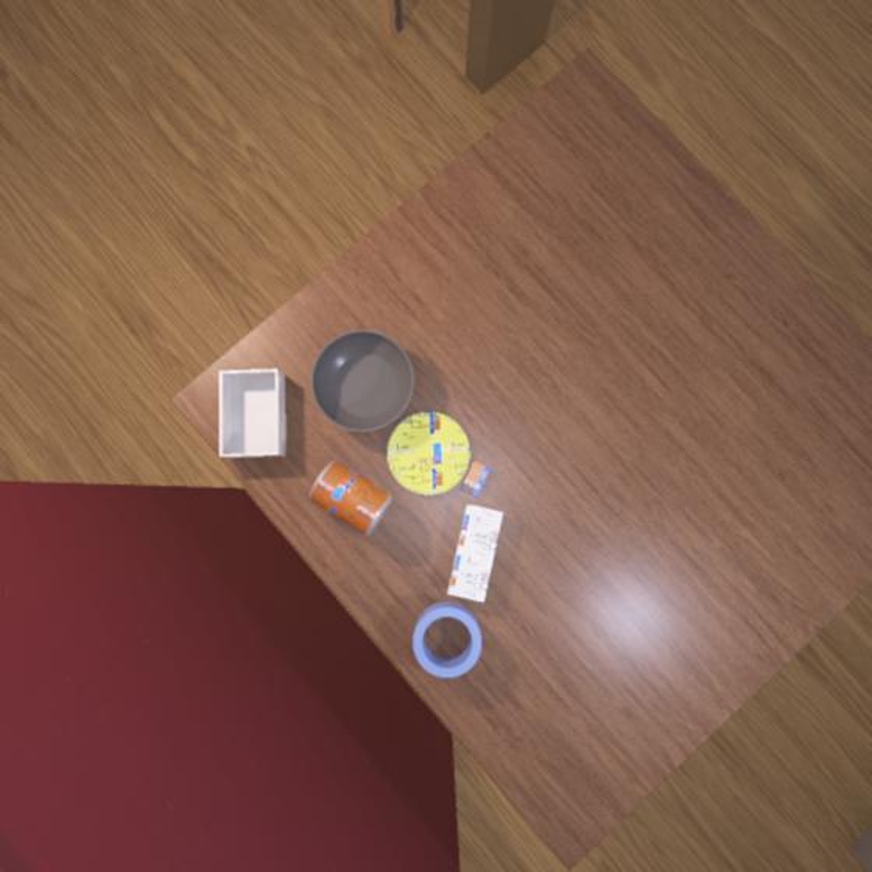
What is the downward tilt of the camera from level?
Approximately 84 deg
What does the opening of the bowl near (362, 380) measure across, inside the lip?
Approximately 0.16 m
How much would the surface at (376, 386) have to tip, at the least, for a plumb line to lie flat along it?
Approximately 90 deg
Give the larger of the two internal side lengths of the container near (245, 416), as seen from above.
Approximately 0.13 m
